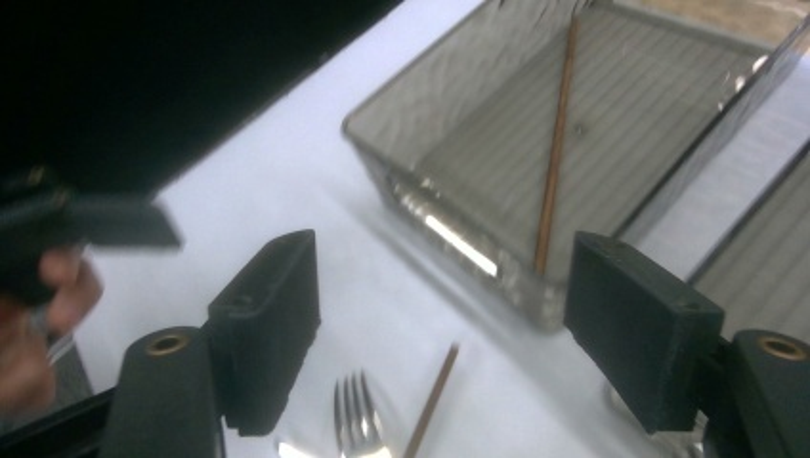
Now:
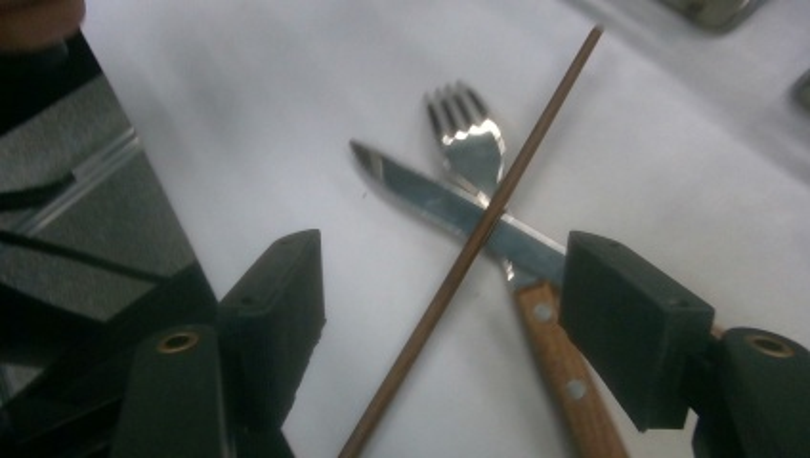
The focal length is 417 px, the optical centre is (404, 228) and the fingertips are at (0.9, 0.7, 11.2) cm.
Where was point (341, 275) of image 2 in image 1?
out of view
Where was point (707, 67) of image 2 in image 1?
[545, 362]
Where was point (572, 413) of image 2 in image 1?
out of view
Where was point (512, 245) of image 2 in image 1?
out of view
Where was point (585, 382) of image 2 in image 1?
out of view
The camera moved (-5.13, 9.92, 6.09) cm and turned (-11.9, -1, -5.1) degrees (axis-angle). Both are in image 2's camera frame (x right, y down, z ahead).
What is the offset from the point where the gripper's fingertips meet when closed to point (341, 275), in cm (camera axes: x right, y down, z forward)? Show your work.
Match in image 1: out of view, so can't triangulate
Depth by eye ≈ 17.8 cm
Right of the camera = (x - centre x) · depth / focal length = (341 - 404) · 17.8 / 417 = -2.7 cm
Down from the camera = (y - centre y) · depth / focal length = (275 - 228) · 17.8 / 417 = 2.0 cm
Offset = (right, down, depth) - fingertips = (-2.7, 2.0, 17.8) - (0.9, 0.7, 11.2) = (-3.6, 1.3, 6.6) cm
Between the fingers? no
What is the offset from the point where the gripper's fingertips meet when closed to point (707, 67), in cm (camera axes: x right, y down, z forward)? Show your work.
Match in image 1: (545, 362)
Lens distortion: small
Without the rotation = (545, 362) rotated by (11.9, 1, 5.1) degrees = (538, 283)
Parallax in y = 283 - 67 = 216 px
Pixels from centre = 283 - 228 = 55 px
Depth = (focal length · move down - pixels from centre · move ahead) / parallax = (417 · 9.92 - 55 · 6.09) / 216 = (4136.64 - 334.95) / 216 = 3801.69 / 216 = 17.6 cm
Right of the camera ≈ 13.0 cm
Down from the camera ≈ -6.9 cm
Offset = (right, down, depth) - fingertips = (13.0, -6.9, 17.6) - (0.9, 0.7, 11.2) = (12.1, -7.6, 6.4) cm
Between the fingers? no
